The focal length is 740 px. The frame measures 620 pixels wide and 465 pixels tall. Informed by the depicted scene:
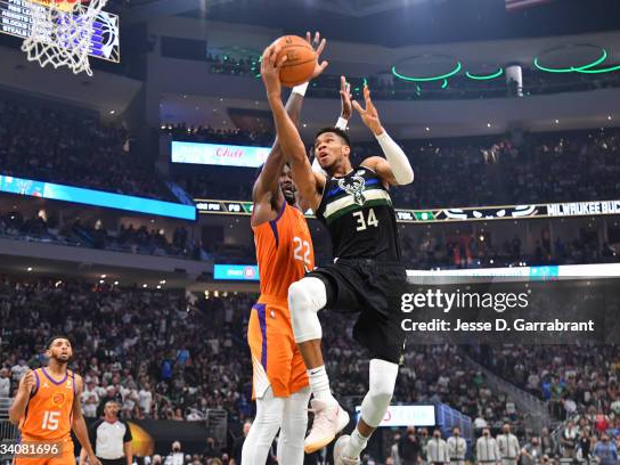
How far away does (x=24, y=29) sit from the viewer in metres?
25.3

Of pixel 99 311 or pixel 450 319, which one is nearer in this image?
pixel 450 319

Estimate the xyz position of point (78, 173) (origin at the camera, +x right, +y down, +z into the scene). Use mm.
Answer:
(-9650, -2443, 31074)

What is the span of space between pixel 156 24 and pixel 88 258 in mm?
13211

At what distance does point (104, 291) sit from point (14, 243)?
13.4ft

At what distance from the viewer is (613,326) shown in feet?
35.8

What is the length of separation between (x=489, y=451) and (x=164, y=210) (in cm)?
1871

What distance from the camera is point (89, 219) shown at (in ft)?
111

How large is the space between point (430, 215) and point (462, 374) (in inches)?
476

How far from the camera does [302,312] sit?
16.6 feet

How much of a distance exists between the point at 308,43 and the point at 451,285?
5.71 metres

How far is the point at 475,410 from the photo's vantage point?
75.5 feet

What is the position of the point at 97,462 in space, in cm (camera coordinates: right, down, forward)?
(-211, 228, 741)

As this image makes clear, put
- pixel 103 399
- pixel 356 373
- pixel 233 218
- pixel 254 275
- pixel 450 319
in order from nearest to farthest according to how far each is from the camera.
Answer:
pixel 450 319 < pixel 103 399 < pixel 356 373 < pixel 254 275 < pixel 233 218

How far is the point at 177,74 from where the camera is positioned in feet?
119

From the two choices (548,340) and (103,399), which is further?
(103,399)

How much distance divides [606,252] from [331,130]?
29.3 m

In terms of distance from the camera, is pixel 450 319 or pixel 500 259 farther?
pixel 500 259

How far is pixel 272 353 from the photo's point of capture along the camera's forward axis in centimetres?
575

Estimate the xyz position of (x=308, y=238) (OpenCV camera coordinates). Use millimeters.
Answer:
(-14, 53, 6322)

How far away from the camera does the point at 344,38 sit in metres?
38.1

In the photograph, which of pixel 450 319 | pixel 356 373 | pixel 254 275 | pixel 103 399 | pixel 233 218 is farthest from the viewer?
pixel 233 218

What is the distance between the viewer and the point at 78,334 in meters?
25.1
